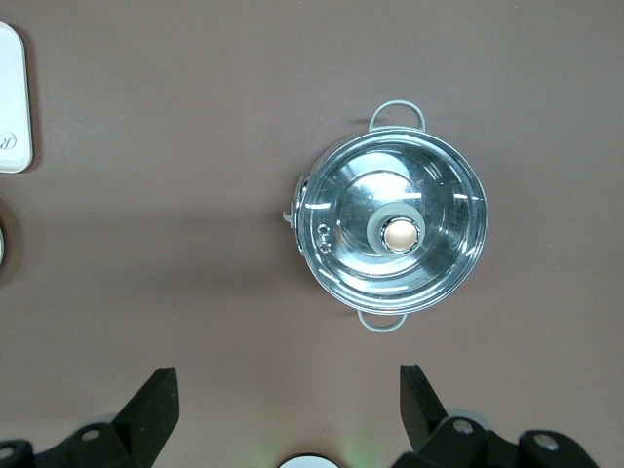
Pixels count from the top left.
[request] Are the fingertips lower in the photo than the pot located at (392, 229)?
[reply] Yes.
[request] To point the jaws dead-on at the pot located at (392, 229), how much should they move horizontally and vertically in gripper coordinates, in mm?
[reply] Right: 103 mm; up: 35 mm.
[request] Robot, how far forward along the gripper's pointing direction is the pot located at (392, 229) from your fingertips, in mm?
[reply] 277 mm.
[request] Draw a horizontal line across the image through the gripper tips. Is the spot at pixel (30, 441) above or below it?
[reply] Below.
